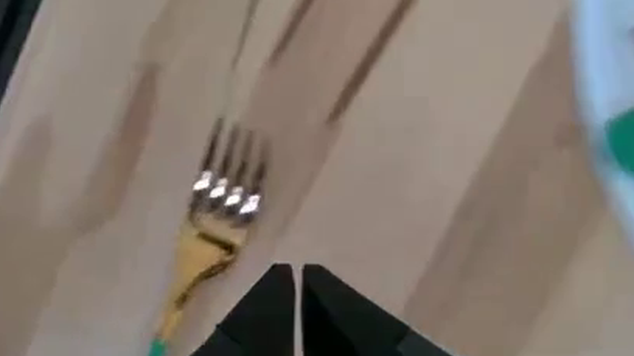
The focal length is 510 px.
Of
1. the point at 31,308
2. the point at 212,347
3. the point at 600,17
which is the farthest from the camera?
the point at 31,308

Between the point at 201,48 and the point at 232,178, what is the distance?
5.2 centimetres

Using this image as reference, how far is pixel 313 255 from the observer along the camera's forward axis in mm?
199

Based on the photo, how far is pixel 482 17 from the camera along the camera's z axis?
0.191 m

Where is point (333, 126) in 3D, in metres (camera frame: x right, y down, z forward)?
(0.005, -0.019, 0.196)

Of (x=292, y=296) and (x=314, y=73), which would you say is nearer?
(x=292, y=296)

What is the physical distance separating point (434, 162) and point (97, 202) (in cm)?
13.7

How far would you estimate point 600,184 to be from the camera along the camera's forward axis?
191 millimetres

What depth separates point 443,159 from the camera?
0.636 feet

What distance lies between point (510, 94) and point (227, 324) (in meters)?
0.153

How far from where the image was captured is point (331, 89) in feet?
0.640

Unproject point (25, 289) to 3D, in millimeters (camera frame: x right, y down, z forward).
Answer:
(-130, 50, 207)

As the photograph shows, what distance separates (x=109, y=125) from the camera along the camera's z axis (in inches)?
7.91

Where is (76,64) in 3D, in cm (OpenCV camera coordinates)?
(-10.0, -4.7, 20.0)

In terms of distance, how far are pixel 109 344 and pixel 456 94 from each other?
0.570 ft

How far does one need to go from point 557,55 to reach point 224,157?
125mm

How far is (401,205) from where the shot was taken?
0.196 metres

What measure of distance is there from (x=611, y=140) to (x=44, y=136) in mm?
217

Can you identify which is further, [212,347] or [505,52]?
[505,52]

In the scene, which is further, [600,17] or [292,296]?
[600,17]

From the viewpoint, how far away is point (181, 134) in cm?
19.9

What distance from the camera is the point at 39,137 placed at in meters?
0.203

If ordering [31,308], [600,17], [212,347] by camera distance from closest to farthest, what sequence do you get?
[212,347] → [600,17] → [31,308]
